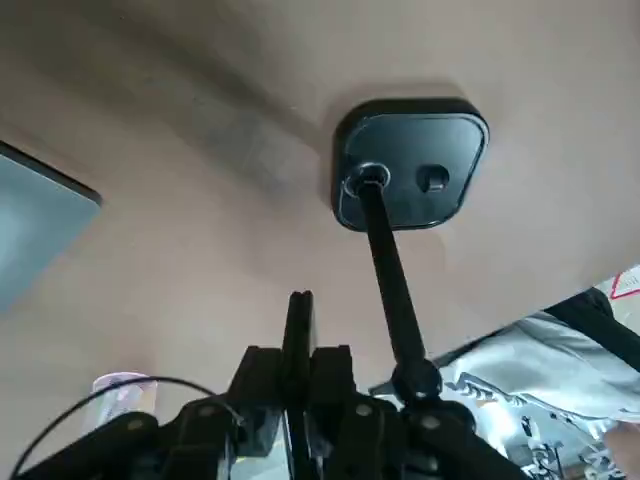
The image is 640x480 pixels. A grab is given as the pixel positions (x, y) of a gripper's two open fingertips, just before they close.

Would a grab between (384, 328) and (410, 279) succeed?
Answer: No

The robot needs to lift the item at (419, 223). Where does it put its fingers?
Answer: [[362, 317], [427, 305]]

